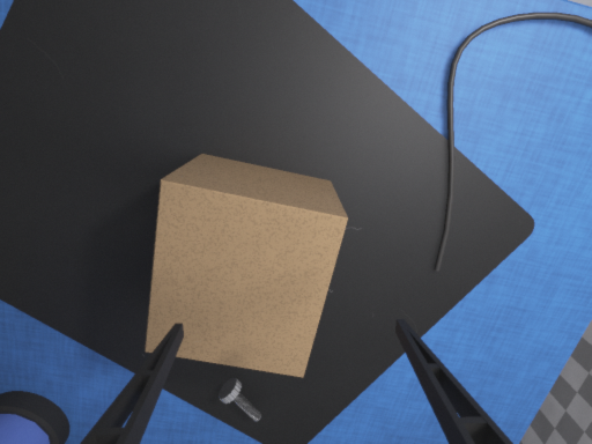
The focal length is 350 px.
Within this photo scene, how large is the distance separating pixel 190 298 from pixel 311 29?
0.208 metres

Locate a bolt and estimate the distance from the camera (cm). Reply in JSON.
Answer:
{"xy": [232, 394], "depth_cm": 34.4}

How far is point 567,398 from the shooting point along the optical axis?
0.538 m

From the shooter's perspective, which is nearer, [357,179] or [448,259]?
[357,179]

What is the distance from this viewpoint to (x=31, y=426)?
35.1 cm

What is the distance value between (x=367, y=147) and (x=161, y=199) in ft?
0.551

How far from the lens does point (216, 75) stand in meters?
0.269

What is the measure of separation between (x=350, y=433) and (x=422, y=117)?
13.45 inches

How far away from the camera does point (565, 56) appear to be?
0.883 feet

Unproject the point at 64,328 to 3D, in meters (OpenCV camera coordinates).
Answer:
(-0.225, 0.104, 0.342)

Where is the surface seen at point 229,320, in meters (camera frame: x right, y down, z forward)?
(-0.043, 0.063, 0.226)

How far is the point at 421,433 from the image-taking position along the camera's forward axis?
15.62 inches

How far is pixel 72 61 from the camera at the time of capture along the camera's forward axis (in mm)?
264

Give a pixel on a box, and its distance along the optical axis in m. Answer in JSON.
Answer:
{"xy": [243, 263], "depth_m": 0.213}

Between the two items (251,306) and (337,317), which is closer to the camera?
(251,306)

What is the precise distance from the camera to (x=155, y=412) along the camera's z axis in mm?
382

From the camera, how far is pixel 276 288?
219 mm

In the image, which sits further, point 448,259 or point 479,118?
point 448,259

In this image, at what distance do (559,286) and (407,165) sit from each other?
0.196 meters
